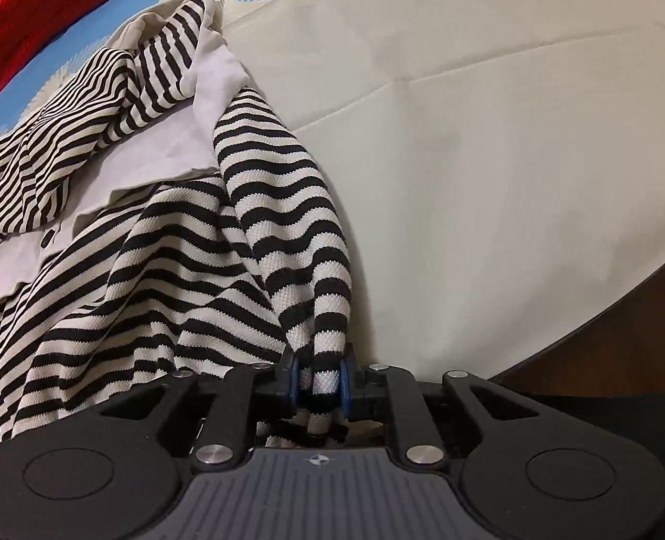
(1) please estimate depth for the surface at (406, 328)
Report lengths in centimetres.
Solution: The depth is 17.5 cm.
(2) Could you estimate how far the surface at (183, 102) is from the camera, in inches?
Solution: About 11.1 in.
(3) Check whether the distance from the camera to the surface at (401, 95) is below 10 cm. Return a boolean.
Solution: False
